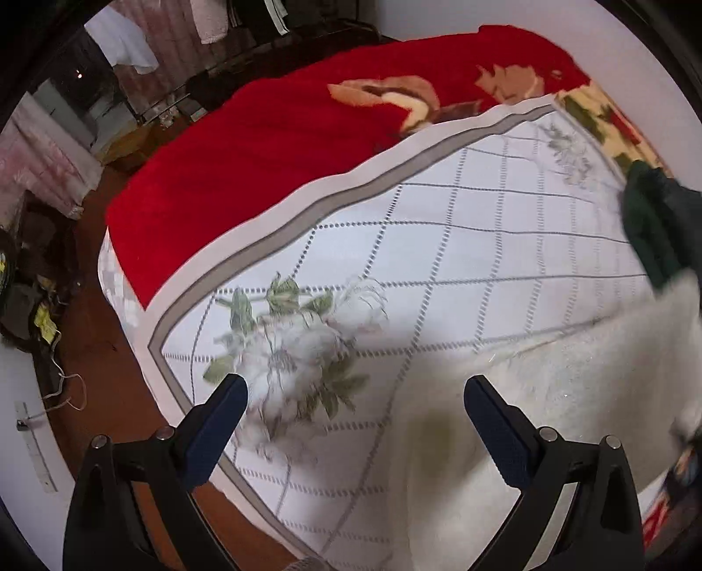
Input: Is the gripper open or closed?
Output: It is open.
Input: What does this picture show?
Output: An open gripper is held over a bed with a floral, grid-patterned white cover, a red blanket, and a cream-colored fabric item, with clothes hanging in the background.
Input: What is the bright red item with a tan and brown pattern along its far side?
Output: It is a red blanket.
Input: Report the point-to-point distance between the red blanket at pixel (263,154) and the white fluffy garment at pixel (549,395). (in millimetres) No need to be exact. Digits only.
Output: 388
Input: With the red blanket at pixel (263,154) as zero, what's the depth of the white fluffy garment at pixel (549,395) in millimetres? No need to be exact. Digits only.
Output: -56
